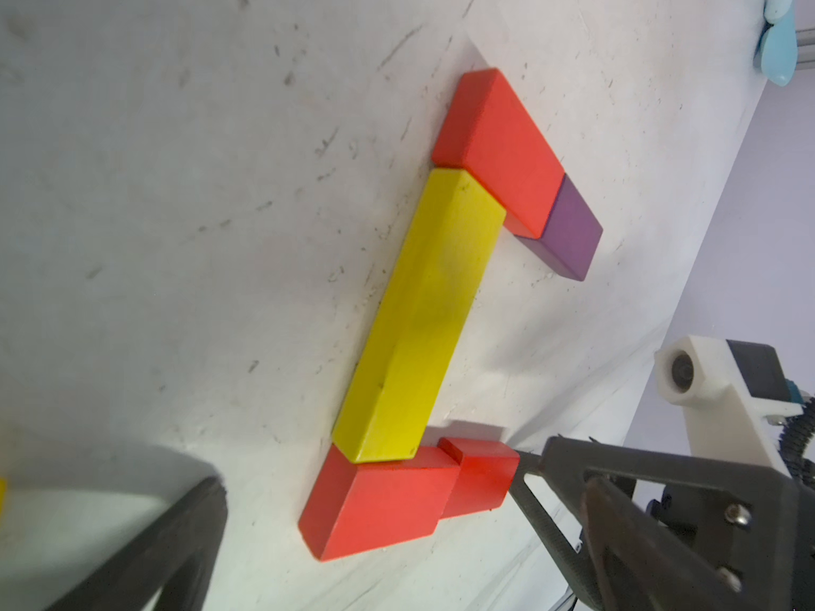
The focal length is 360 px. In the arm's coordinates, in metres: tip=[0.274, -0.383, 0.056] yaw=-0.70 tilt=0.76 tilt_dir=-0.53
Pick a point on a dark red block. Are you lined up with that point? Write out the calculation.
Dark red block: pixel (481, 479)
Going straight down, the gripper lands at: (360, 452)
Error right in the image ≈ 0.066 m
Error up in the image ≈ -0.055 m
Image right, in the arm's axes = (cos(yaw), sin(yaw)) = (cos(-0.70), sin(-0.70)) = (0.765, -0.644)
Image up, in the arm's axes = (-sin(yaw), cos(yaw)) = (0.644, 0.765)
Move = error right × image right + error up × image up = 0.066 × (0.765, -0.644) + (-0.055) × (0.644, 0.765) = (0.015, -0.085) m
New position = tip + move = (0.274, -0.383) + (0.015, -0.085) = (0.289, -0.468) m
Length of the move = √(0.015² + (-0.085)²) = 0.086 m
Lined up (within 0.02 m)? 0.086 ≥ 0.02, so no
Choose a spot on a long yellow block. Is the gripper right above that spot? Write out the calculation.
Long yellow block: pixel (414, 318)
Going straight down, the gripper lands at: (360, 452)
Error right in the image ≈ 0.021 m
Error up in the image ≈ 0.036 m
Image right, in the arm's axes = (cos(yaw), sin(yaw)) = (cos(-0.70), sin(-0.70)) = (0.765, -0.644)
Image up, in the arm's axes = (-sin(yaw), cos(yaw)) = (0.644, 0.765)
Move = error right × image right + error up × image up = 0.021 × (0.765, -0.644) + 0.036 × (0.644, 0.765) = (0.039, 0.014) m
New position = tip + move = (0.274, -0.383) + (0.039, 0.014) = (0.313, -0.369) m
Length of the move = √(0.039² + 0.014²) = 0.041 m
Lined up (within 0.02 m)? 0.041 ≥ 0.02, so no
